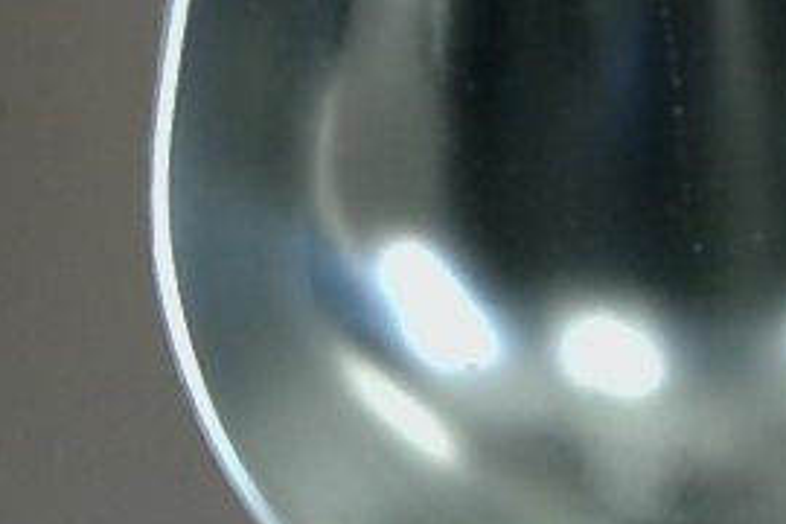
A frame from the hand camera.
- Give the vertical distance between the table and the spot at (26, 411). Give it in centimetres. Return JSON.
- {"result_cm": 0.0}
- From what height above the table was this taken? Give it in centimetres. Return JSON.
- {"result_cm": 25.7}
